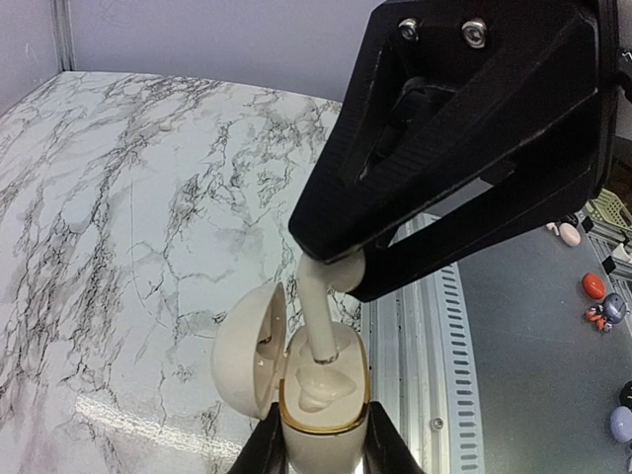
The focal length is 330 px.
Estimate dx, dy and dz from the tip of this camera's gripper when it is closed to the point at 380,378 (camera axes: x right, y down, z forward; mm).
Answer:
(51, 67, 184)

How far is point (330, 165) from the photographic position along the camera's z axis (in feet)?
0.246

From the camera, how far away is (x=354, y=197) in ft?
0.217

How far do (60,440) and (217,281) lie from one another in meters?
0.206

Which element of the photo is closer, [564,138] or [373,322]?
[564,138]

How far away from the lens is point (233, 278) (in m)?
0.310

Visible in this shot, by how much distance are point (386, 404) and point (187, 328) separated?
0.185 meters

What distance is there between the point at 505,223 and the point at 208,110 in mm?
534

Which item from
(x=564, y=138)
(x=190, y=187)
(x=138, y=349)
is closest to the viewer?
(x=564, y=138)

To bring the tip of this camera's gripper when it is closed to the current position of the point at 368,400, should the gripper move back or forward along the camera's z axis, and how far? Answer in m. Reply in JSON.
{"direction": "back", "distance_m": 0.017}

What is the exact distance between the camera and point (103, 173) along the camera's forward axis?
1.198 feet

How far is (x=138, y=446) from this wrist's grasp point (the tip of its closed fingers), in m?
0.199

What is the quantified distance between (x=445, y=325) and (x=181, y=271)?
27.5 centimetres

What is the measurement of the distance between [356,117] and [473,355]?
315 mm

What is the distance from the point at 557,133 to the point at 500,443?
11.91 inches

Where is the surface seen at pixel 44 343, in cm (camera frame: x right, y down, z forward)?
(-24.9, 8.9, 21.9)

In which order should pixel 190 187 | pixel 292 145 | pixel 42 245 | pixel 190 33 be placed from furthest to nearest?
pixel 190 33 → pixel 292 145 → pixel 190 187 → pixel 42 245

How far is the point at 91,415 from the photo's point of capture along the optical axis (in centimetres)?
19.6

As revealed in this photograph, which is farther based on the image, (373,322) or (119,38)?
(119,38)

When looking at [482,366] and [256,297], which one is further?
[482,366]

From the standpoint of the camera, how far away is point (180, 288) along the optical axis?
29.0cm

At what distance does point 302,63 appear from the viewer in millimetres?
607

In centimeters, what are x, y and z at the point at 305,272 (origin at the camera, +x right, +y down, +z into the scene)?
(-0.4, 0.6, 7.4)

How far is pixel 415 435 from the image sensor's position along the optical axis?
0.806ft

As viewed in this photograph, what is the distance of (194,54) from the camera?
594 millimetres

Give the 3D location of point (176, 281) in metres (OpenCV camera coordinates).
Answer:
(-0.138, 0.036, 0.294)

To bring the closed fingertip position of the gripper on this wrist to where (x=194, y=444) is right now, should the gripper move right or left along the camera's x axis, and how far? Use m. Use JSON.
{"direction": "left", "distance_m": 0.097}
